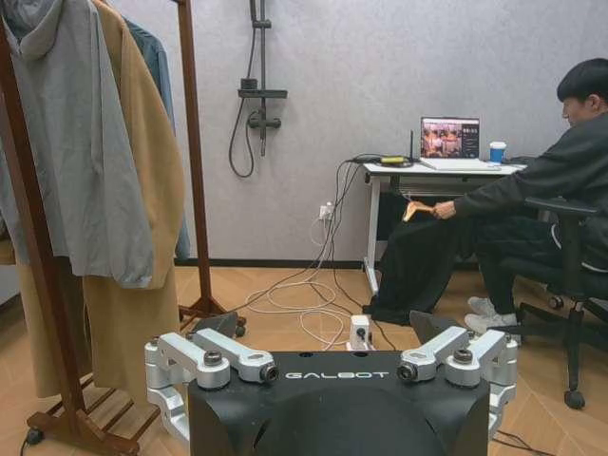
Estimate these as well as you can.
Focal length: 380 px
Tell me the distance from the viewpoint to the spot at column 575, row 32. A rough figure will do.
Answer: Somewhere near 2.1 metres.
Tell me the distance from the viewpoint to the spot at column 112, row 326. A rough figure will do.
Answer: Somewhere near 1.1 metres.
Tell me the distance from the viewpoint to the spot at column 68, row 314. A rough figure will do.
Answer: Somewhere near 1.1 metres.
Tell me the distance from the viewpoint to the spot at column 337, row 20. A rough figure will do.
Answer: Somewhere near 2.1 metres.
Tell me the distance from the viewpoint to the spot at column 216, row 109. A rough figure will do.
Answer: Somewhere near 2.2 metres.
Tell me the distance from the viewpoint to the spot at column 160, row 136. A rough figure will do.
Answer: Somewhere near 0.9 metres.
